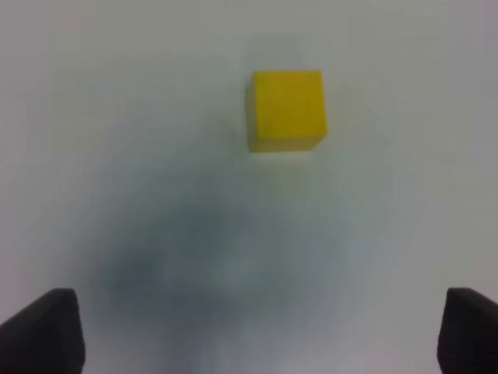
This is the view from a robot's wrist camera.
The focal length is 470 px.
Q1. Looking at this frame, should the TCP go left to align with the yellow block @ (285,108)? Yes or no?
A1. no

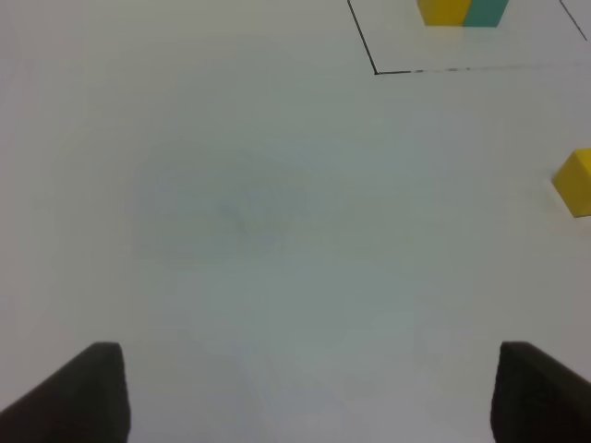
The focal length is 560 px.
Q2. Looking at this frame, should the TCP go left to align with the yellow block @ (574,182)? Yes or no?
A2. no

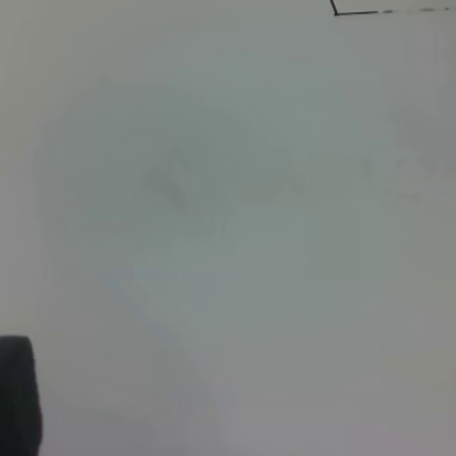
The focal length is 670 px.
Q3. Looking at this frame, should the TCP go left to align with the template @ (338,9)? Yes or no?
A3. no

